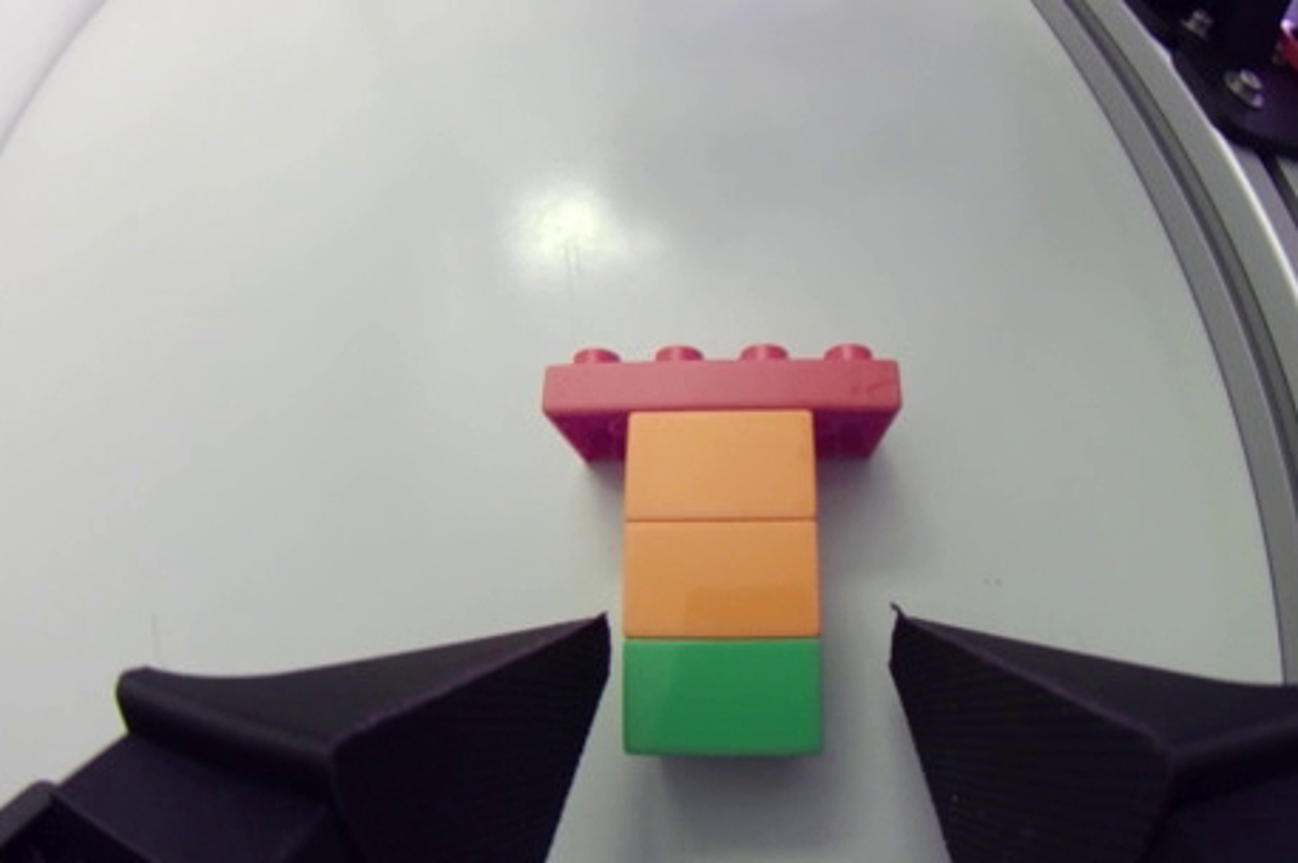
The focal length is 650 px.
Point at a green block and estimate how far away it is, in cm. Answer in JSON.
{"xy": [722, 694], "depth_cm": 10.4}
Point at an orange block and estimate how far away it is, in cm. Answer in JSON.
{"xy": [722, 577], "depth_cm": 11.0}
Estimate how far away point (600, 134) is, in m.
0.166
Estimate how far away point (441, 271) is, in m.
0.154
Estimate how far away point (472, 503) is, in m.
0.137
